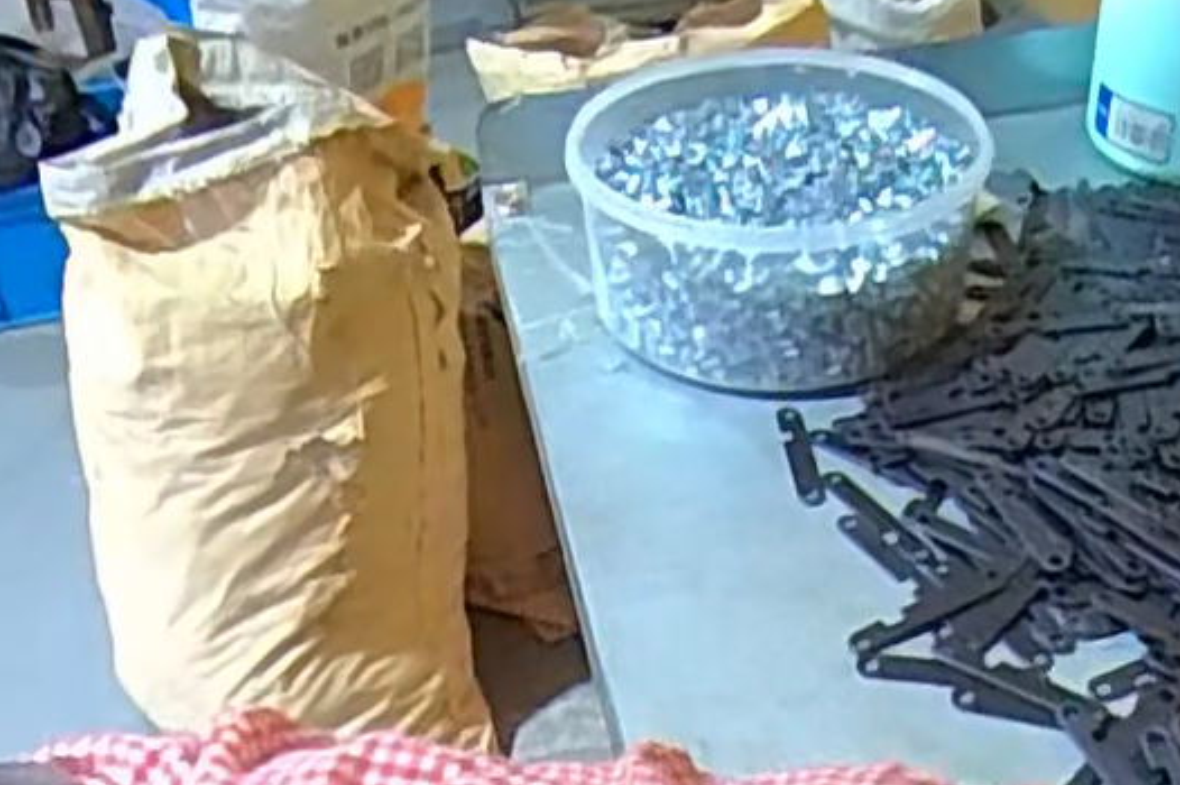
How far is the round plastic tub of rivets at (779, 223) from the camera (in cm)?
56.8
